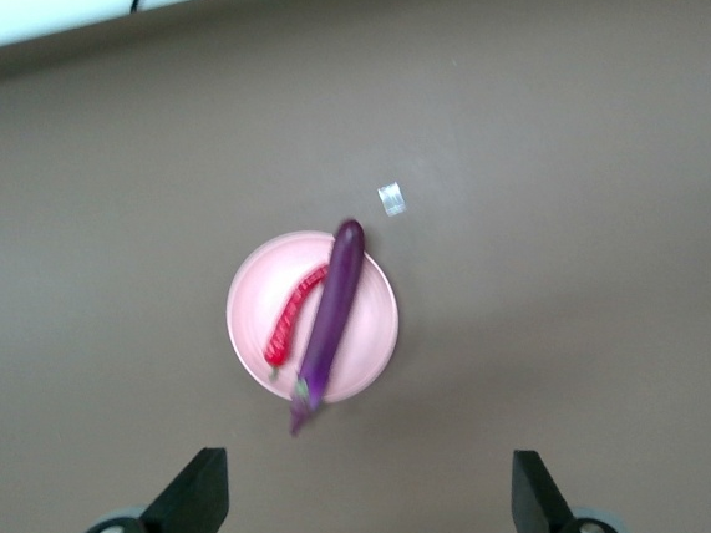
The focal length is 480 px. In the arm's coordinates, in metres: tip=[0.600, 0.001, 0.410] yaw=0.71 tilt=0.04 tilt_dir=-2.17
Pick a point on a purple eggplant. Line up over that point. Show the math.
Purple eggplant: at (346, 257)
Where the gripper would land: (407, 295)
Gap right in the picture ≈ -0.063 m
Gap up in the picture ≈ 0.051 m
Picture right, in the arm's axes = (cos(yaw), sin(yaw)) = (cos(0.71), sin(0.71)) = (0.758, 0.652)
Picture up, in the arm's axes = (-sin(yaw), cos(yaw)) = (-0.652, 0.758)
Move = gap right · picture right + gap up · picture up = -0.063 · (0.758, 0.652) + 0.051 · (-0.652, 0.758) = (-0.081, -0.002) m
New position = tip + move = (0.600, 0.001) + (-0.081, -0.002) = (0.519, -0.001) m
Distance to move = √((-0.081)² + (-0.002)²) = 0.081 m
Already lined up (within 0.02 m)? 0.081 ≥ 0.02, so no
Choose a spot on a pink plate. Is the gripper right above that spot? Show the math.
Pink plate: at (267, 278)
Where the gripper would land: (407, 295)
Gap right in the picture ≈ -0.165 m
Gap up in the picture ≈ 0.026 m
Picture right, in the arm's axes = (cos(yaw), sin(yaw)) = (cos(0.71), sin(0.71)) = (0.758, 0.652)
Picture up, in the arm's axes = (-sin(yaw), cos(yaw)) = (-0.652, 0.758)
Move = gap right · picture right + gap up · picture up = -0.165 · (0.758, 0.652) + 0.026 · (-0.652, 0.758) = (-0.142, -0.088) m
New position = tip + move = (0.600, 0.001) + (-0.142, -0.088) = (0.458, -0.087) m
Distance to move = √((-0.142)² + (-0.088)²) = 0.167 m
Lined up (within 0.02 m)? 0.167 ≥ 0.02, so no
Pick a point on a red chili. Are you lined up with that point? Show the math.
Red chili: at (278, 346)
Where the gripper would land: (407, 295)
Gap right in the picture ≈ -0.149 m
Gap up in the picture ≈ -0.052 m
Picture right, in the arm's axes = (cos(yaw), sin(yaw)) = (cos(0.71), sin(0.71)) = (0.758, 0.652)
Picture up, in the arm's axes = (-sin(yaw), cos(yaw)) = (-0.652, 0.758)
Move = gap right · picture right + gap up · picture up = -0.149 · (0.758, 0.652) + (-0.052) · (-0.652, 0.758) = (-0.079, -0.137) m
New position = tip + move = (0.600, 0.001) + (-0.079, -0.137) = (0.521, -0.136) m
Distance to move = √((-0.079)² + (-0.137)²) = 0.158 m
Lined up (within 0.02 m)? 0.158 ≥ 0.02, so no
